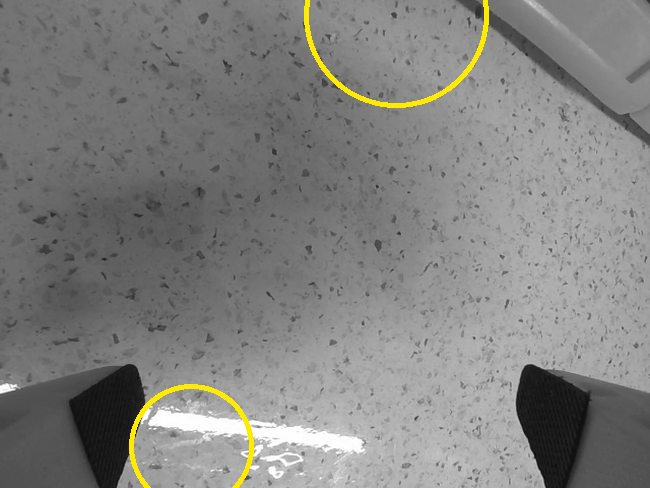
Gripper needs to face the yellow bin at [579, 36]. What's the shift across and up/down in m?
Right by 0.086 m, up by 0.075 m.
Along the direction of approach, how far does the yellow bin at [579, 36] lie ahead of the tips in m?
Approximately 0.089 m.
